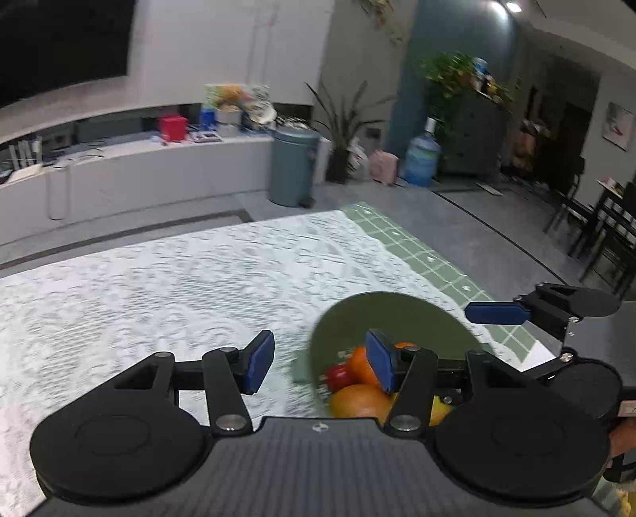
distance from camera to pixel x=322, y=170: 189 centimetres
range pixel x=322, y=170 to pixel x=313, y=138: 48 centimetres
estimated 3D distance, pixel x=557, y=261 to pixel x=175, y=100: 289 centimetres
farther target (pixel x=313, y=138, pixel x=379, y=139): Pixel x=379, y=139
